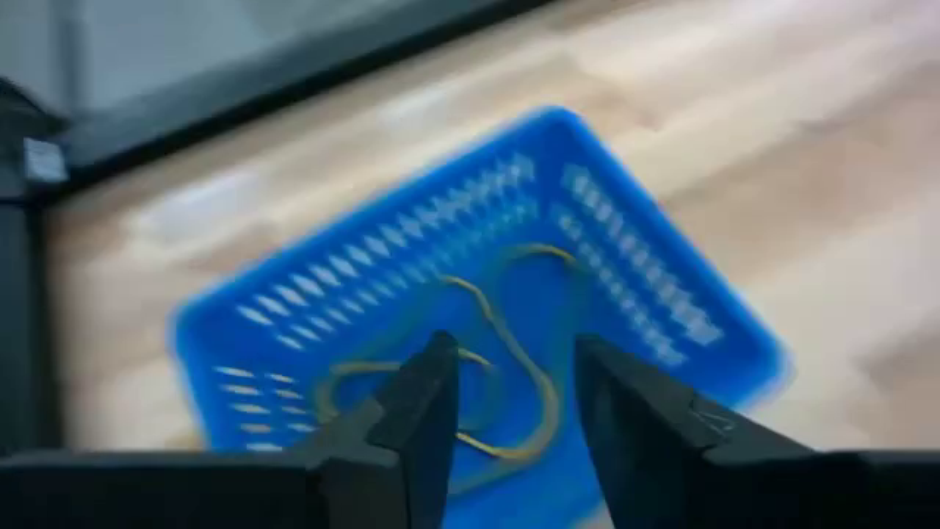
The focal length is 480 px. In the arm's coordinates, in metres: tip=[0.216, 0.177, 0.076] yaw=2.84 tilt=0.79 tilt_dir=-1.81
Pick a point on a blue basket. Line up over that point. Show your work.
Blue basket: pixel (632, 279)
Going straight down, the gripper lands at: (514, 410)
Error right in the picture ≈ 0.044 m
Error up in the picture ≈ 0.042 m
Picture right, in the arm's axes = (cos(yaw), sin(yaw)) = (cos(2.84), sin(2.84)) = (-0.955, 0.297)
Picture up, in the arm's axes = (-sin(yaw), cos(yaw)) = (-0.297, -0.955)
Move = error right × picture right + error up × picture up = 0.044 × (-0.955, 0.297) + 0.042 × (-0.297, -0.955) = (-0.054, -0.027) m
New position = tip + move = (0.216, 0.177) + (-0.054, -0.027) = (0.162, 0.150) m
Length of the move = √((-0.054)² + (-0.027)²) = 0.060 m
Already lined up (within 0.02 m)? 0.060 ≥ 0.02, so no
